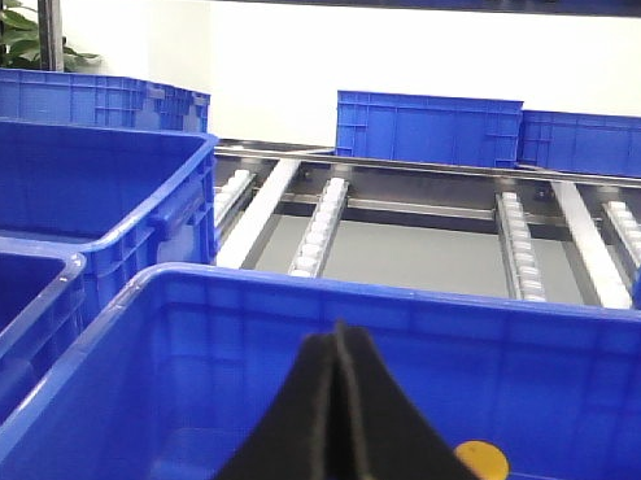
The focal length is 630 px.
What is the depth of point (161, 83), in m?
1.699
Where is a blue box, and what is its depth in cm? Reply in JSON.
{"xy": [610, 408], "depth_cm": 47.6}
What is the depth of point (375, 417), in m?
0.084
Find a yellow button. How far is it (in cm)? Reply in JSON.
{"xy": [480, 456], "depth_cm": 43.6}
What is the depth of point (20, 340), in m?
0.416
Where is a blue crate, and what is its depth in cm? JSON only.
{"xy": [428, 129], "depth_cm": 142.2}
